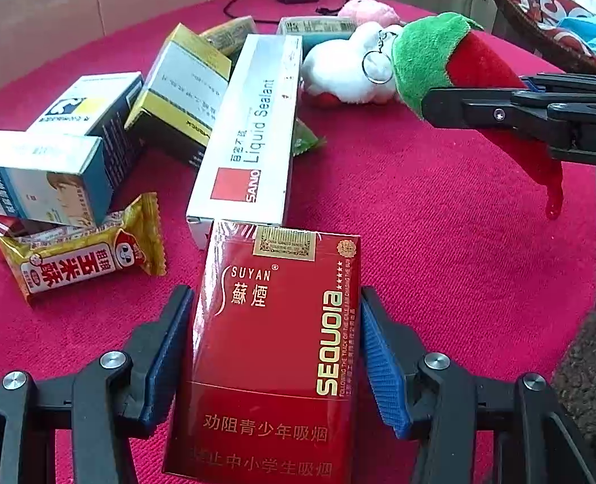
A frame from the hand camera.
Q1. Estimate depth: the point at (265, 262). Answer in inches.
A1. ~4.3in

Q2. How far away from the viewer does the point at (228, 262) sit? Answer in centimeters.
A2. ~10.9cm

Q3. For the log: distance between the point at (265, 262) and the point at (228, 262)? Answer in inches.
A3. ~0.5in

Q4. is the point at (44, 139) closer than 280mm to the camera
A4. Yep

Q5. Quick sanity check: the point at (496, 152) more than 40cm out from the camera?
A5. Nope

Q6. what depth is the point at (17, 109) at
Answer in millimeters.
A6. ~256mm

